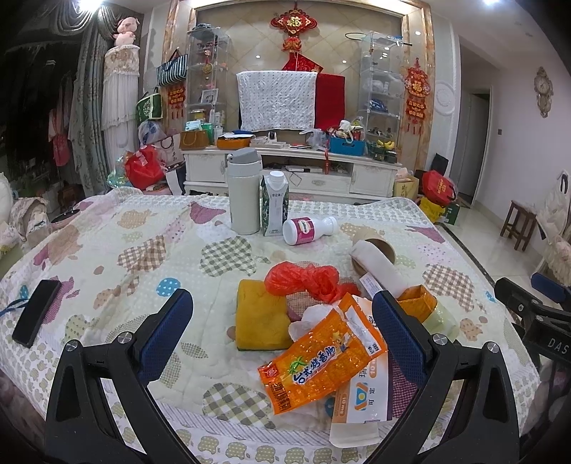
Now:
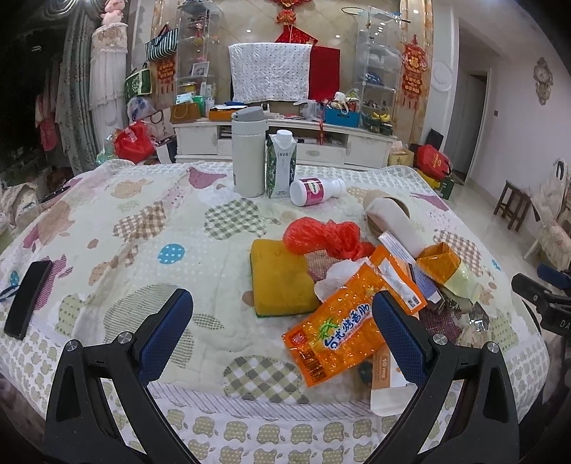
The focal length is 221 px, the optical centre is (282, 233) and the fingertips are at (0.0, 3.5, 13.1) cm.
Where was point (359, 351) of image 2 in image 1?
[323, 387]
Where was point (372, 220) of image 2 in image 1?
[355, 261]
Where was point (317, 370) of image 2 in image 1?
[284, 401]
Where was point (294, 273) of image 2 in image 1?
[271, 314]
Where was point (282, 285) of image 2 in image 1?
[259, 325]
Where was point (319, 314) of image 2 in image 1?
[291, 352]
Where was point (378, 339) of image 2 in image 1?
[339, 379]
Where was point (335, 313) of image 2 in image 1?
[305, 352]
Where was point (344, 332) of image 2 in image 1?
[311, 370]
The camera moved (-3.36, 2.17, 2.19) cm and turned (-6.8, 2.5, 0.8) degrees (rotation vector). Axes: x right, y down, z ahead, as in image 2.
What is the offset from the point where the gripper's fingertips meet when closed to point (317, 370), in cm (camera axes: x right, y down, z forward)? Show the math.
In image 1: (284, 401)
Lens distortion: too large to triangulate
Estimated depth ~ 16.1 cm
Right of the camera ~ 2.9 cm
Down from the camera ~ 11.8 cm
Offset = (right, down, depth) - fingertips = (2.9, 11.8, 16.1) - (0.0, 3.5, 13.1) = (2.9, 8.3, 3.0) cm
If I closed now, would that point be between the fingertips? no
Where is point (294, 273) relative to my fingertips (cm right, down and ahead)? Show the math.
In image 1: (271, 314)
Lens distortion: small
Without the rotation = (271, 314) rotated by (6.8, -2.5, -0.8) degrees = (263, 286)
Shift in x = 263 - 294 = -31 px
Pixels from centre = 263 - 282 = -19 px
Depth = (focal length * move right - pixels from centre * move ahead) / shift = (221 * (-3.36) - (-19) * 2.19) / (-31) = (-742.56 - (-41.61)) / (-31) = -700.95 / (-31) = 22.6 cm
Right of the camera = (x - centre x) * depth / focal length = (294 - 282) * 22.6 / 221 = 1.2 cm
Down from the camera = (y - centre y) * depth / focal length = (273 - 233) * 22.6 / 221 = 4.1 cm
Offset = (right, down, depth) - fingertips = (1.2, 4.1, 22.6) - (0.0, 3.5, 13.1) = (1.2, 0.6, 9.5) cm
If I closed now, would that point be between the fingertips? no
